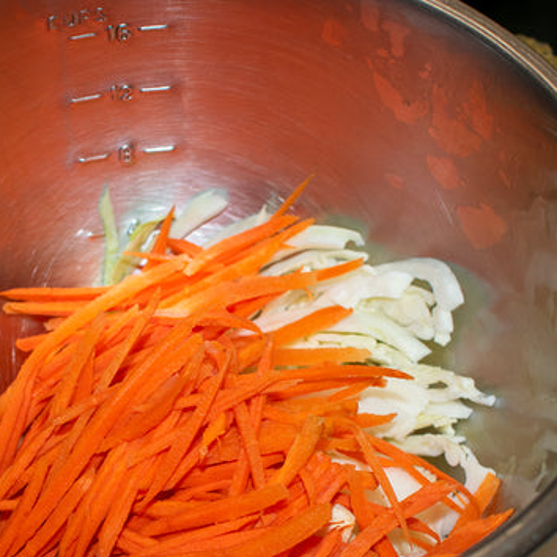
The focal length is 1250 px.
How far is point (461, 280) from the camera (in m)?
0.421
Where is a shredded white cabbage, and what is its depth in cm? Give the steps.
Pixel: (370, 326)
Edges: (106, 269), (493, 397)
Span in the image = √((493 - 106)² + (397 - 269)²) = 408 px
Real span ≈ 14.0 cm
Depth = focal length · real span / span in the image = 1250 · 14.0 / 408 = 42.9 cm
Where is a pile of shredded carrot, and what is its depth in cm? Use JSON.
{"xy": [186, 452], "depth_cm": 36.9}
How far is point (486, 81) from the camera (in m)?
0.384
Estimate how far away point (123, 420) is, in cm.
37.3
